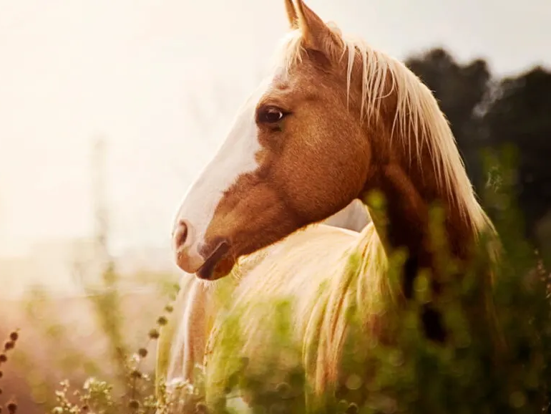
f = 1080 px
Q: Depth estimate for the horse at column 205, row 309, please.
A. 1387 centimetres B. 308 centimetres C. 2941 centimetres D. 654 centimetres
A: B.
